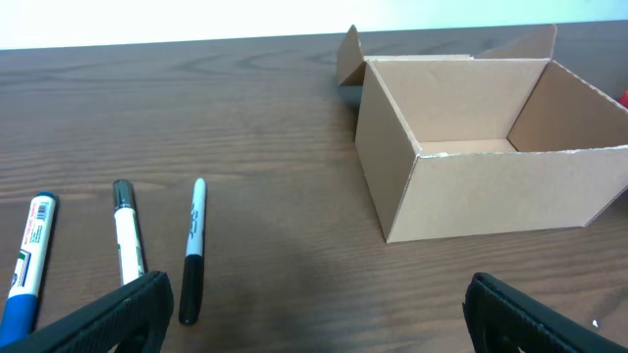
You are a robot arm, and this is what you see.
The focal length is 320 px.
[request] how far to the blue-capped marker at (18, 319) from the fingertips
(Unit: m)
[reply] approx. 0.225 m
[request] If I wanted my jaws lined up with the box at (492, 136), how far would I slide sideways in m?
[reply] right: 0.213 m
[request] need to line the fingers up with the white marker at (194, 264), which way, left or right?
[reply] left
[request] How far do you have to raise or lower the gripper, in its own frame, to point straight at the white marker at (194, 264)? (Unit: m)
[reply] down: 0.091 m
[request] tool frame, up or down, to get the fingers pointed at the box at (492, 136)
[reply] down
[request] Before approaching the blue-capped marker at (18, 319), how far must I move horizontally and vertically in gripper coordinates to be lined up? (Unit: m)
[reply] left: 0.190 m, then down: 0.098 m
